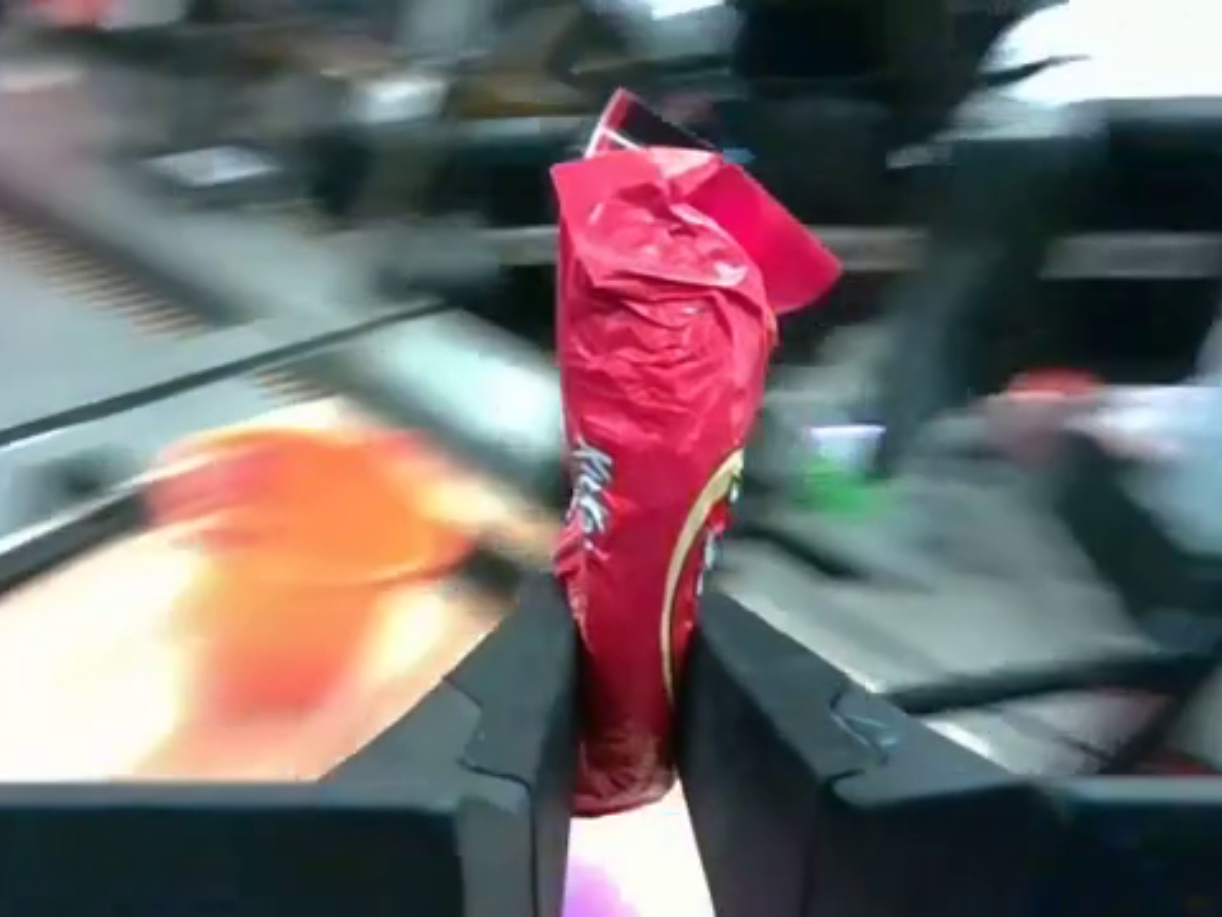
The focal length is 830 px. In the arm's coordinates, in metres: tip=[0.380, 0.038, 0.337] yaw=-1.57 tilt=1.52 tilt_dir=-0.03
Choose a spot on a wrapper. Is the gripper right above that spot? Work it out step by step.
Wrapper: pixel (655, 304)
Spot straight below the gripper: (622, 609)
Gap right in the picture ≈ -0.016 m (as if seen from straight overhead; perspective puts the point's pixel right of the landing spot)
Gap up in the picture ≈ -0.009 m (as if seen from straight overhead; perspective puts the point's pixel above the landing spot)
Picture right, in the arm's axes = (cos(yaw), sin(yaw)) = (cos(-1.57), sin(-1.57)) = (0.001, -1.000)
Picture up, in the arm's axes = (-sin(yaw), cos(yaw)) = (1.000, 0.001)
Move = gap right × picture right + gap up × picture up = -0.016 × (0.001, -1.000) + (-0.009) × (1.000, 0.001) = (-0.009, 0.016) m
Target = tip + move = (0.380, 0.038) + (-0.009, 0.016) = (0.371, 0.054) m
Length of the move = √((-0.009)² + 0.016²) = 0.018 m
Lined up (within 0.02 m)? 0.018 < 0.02, so yes
